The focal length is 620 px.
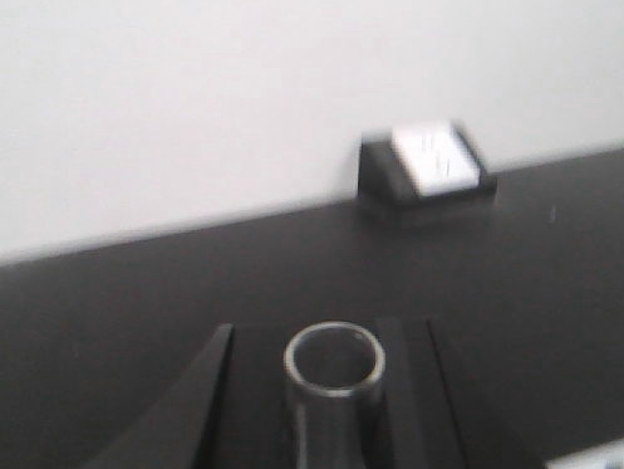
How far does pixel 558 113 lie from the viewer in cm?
86.5

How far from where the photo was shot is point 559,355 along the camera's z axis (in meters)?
0.46

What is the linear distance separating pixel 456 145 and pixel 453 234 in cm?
14.6

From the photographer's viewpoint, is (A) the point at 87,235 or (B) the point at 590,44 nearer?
(A) the point at 87,235

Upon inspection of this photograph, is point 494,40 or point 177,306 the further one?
point 494,40

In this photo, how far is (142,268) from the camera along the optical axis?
571 millimetres

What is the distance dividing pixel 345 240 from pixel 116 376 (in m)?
0.27

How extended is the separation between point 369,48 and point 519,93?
0.25 meters

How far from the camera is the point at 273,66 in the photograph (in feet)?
2.10

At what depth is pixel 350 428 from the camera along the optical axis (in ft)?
0.32

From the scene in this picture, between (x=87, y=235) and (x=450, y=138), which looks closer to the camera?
(x=87, y=235)

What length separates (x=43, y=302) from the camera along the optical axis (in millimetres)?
518

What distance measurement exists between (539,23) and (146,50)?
1.647 ft

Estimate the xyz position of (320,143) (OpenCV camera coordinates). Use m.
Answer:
(0.010, -0.105, 0.707)

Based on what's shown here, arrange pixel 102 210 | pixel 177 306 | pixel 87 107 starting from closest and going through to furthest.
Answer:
pixel 177 306 → pixel 87 107 → pixel 102 210

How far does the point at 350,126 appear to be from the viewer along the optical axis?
0.72 meters

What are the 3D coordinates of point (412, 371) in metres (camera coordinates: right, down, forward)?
(0.017, 0.023, 0.105)

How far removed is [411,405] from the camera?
97 millimetres

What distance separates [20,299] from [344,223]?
1.044ft

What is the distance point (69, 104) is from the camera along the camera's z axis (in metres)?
0.57

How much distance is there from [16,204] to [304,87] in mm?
309

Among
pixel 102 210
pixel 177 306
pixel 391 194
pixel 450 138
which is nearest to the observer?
pixel 177 306

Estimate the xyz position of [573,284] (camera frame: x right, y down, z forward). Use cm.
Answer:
(23.5, 4.5, 55.2)
